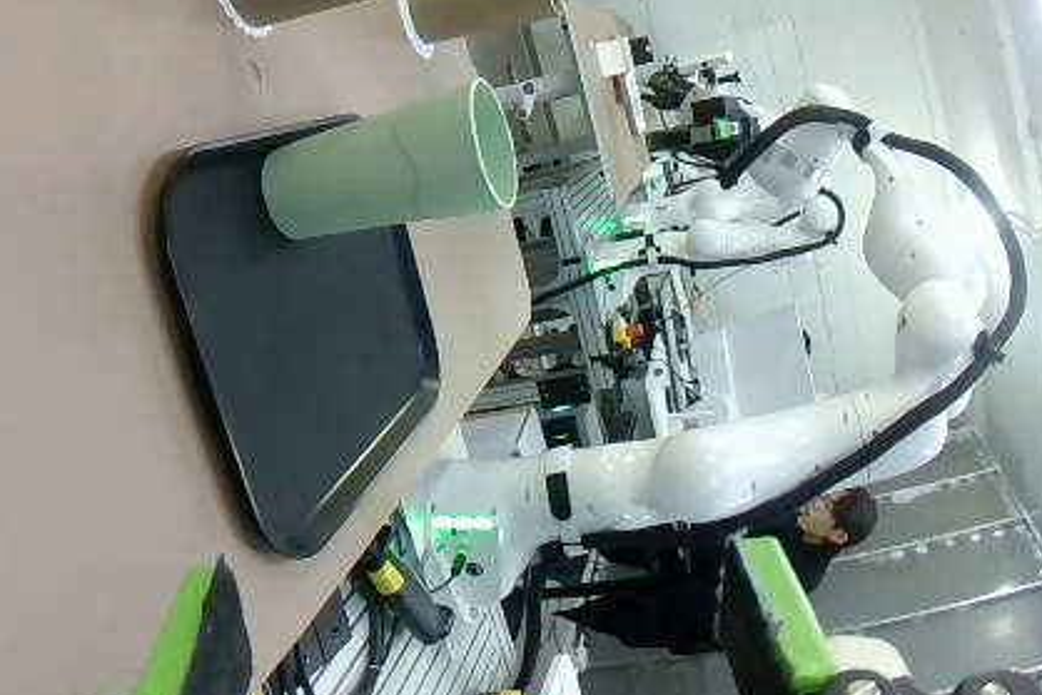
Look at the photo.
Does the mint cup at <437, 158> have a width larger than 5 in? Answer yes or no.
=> No
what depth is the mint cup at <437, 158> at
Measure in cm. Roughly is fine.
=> 55 cm
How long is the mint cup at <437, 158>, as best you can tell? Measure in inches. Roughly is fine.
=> 7 in
